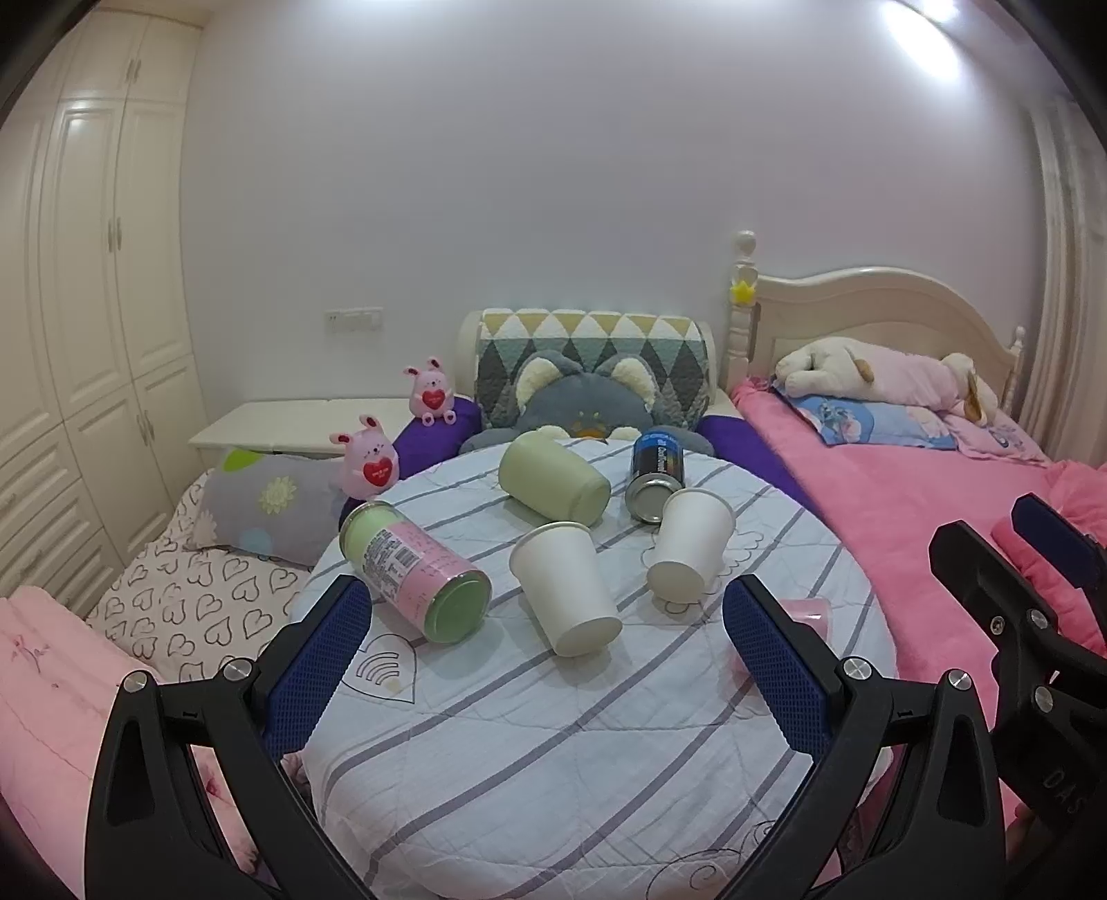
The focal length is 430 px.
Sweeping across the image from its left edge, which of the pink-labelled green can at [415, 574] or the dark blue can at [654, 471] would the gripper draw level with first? the pink-labelled green can
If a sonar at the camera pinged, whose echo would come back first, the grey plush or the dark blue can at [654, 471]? the dark blue can
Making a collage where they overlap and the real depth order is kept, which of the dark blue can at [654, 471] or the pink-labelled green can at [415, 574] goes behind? the dark blue can
